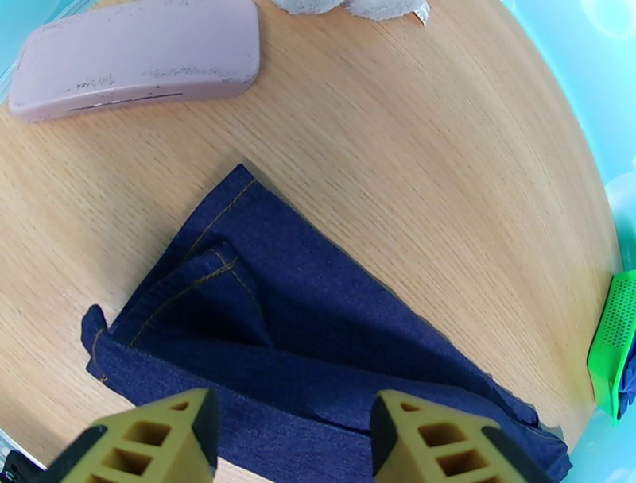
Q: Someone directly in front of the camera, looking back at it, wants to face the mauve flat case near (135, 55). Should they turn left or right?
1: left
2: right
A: 2
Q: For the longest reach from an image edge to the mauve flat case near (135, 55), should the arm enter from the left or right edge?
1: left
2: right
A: 2
